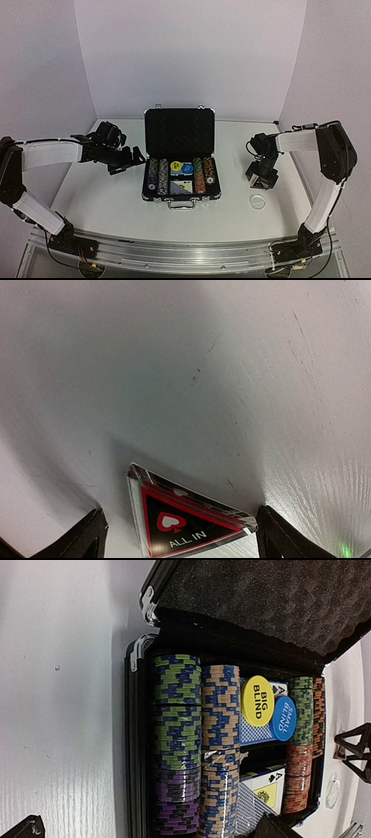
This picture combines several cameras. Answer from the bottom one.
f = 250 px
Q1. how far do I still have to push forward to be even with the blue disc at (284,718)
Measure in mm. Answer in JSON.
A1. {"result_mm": 156}

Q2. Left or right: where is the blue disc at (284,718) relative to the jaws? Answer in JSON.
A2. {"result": "right"}

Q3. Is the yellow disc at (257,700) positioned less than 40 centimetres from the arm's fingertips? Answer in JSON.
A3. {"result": true}

